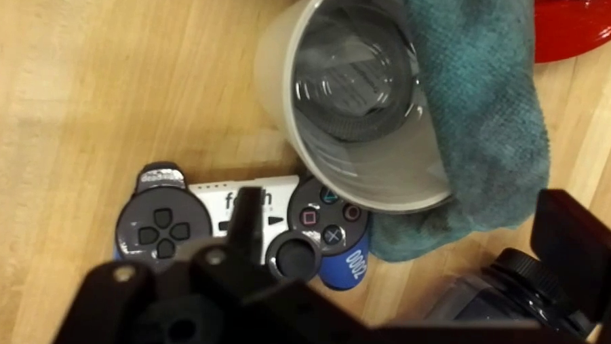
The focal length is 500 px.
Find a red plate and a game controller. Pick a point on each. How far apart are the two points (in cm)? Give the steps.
Red plate: at (581, 20), depth ~ 31.9 cm
Game controller: at (177, 213), depth ~ 25.5 cm
Difference in the image plane ~ 26.8 cm
Depth difference = 31.9 - 25.5 = 6.4 cm
Total distance = sqrt(difference in the image plane**2 + depth difference**2) = sqrt(26.8**2 + 6.4**2) = 27.6 cm
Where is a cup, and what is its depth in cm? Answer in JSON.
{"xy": [337, 72], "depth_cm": 26.2}
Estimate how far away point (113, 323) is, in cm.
9.0
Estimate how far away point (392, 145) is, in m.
0.247
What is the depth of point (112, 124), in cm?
27.9
